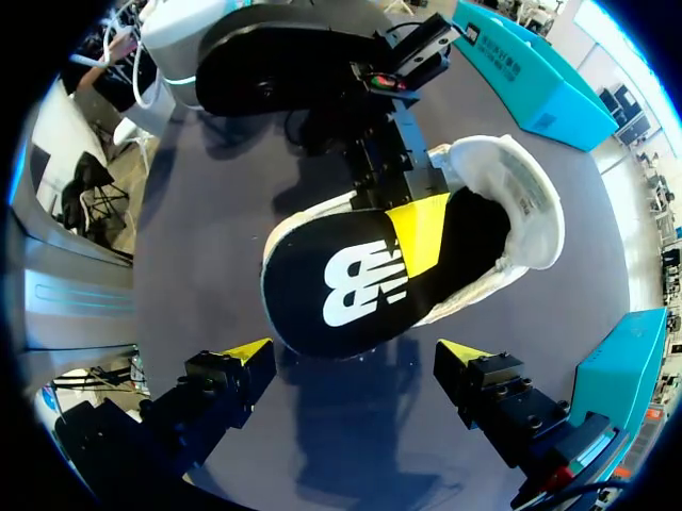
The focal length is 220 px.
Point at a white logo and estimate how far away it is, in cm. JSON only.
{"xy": [360, 287], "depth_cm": 9.2}
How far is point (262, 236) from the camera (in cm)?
21.7
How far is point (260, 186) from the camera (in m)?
0.23
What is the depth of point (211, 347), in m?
0.19
